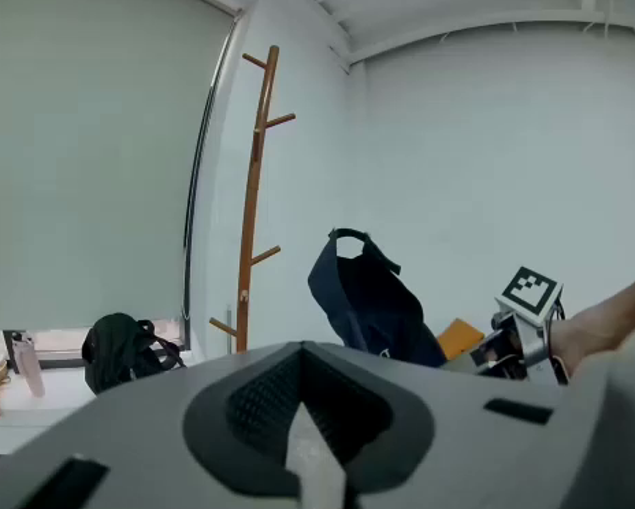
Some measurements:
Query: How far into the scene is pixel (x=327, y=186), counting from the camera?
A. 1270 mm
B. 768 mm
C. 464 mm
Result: A
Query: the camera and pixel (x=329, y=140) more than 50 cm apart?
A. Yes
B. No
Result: A
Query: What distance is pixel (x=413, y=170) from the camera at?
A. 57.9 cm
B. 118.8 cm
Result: B
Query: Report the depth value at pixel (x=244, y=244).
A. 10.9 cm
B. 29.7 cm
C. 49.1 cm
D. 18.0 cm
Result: C
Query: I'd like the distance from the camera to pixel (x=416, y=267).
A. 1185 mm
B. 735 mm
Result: A
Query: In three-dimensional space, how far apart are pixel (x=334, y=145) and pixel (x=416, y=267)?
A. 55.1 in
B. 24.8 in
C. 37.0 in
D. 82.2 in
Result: C
